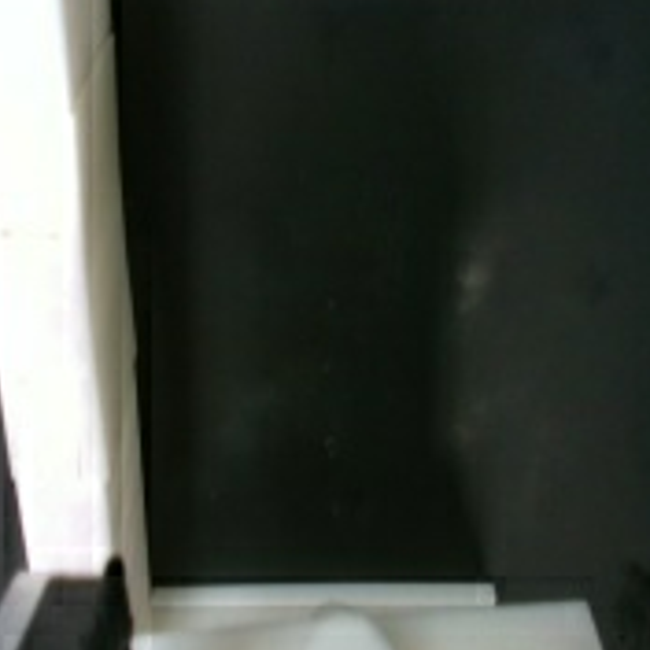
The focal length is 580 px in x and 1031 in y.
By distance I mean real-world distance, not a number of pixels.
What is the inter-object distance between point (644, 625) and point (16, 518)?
0.170 m

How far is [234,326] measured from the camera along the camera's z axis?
16.3 cm

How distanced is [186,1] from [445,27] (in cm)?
6.2

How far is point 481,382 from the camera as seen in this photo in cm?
17.4

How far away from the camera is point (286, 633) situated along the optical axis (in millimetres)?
118

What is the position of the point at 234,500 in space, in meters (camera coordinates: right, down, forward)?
(-0.028, 0.031, 0.182)

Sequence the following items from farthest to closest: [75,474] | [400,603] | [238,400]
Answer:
[400,603] → [238,400] → [75,474]

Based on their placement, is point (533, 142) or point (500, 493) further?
point (500, 493)

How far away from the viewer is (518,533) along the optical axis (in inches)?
7.60

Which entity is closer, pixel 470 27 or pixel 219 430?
pixel 470 27

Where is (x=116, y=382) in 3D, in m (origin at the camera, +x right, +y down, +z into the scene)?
(-0.052, 0.008, 0.146)

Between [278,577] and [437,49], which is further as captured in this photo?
[278,577]

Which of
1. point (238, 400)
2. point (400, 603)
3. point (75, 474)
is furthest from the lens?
point (400, 603)

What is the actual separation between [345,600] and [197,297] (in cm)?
7.8

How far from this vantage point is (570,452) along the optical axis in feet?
0.602

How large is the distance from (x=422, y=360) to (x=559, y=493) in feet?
0.185

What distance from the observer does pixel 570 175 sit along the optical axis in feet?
0.507

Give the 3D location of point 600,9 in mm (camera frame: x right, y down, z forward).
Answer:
(67, -44, 142)

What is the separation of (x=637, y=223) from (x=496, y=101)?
4.7 centimetres

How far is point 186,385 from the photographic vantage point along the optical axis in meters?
0.169

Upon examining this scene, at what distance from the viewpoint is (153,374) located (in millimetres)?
167

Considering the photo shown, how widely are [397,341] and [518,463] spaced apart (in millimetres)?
49

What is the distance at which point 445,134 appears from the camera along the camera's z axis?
5.88 inches
